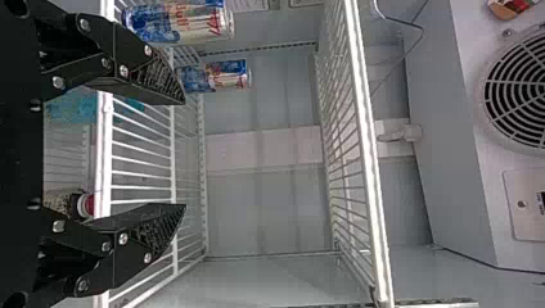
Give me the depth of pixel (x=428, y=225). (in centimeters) 59.2 cm
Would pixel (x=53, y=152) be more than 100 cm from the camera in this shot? No
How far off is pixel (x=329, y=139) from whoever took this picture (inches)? 22.8 in
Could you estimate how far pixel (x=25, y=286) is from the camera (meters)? 0.082 m
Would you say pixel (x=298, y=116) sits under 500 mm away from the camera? No
